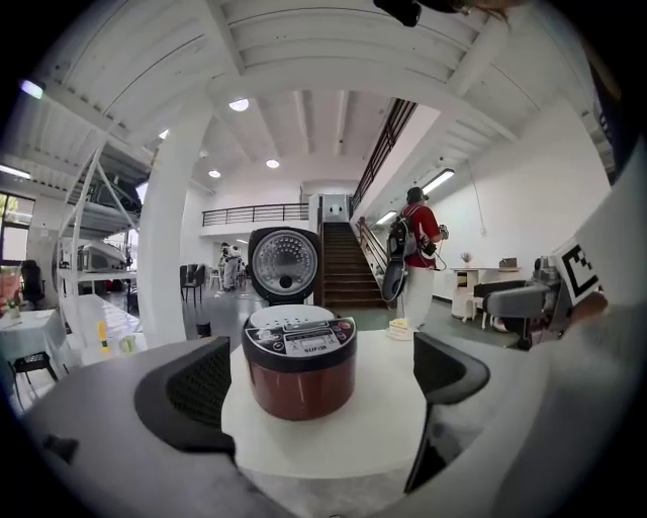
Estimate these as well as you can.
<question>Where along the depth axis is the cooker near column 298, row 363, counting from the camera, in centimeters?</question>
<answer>I'd estimate 19.1 cm.</answer>
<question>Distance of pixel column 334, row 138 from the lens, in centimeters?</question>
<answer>Estimated at 492.2 cm.</answer>
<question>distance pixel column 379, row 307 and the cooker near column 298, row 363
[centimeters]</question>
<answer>Around 284.0 cm, point to point.</answer>
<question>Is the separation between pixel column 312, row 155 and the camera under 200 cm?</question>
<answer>No</answer>
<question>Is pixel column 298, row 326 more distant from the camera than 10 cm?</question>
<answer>Yes</answer>
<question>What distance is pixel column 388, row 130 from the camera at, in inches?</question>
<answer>Its depth is about 92.8 in.</answer>
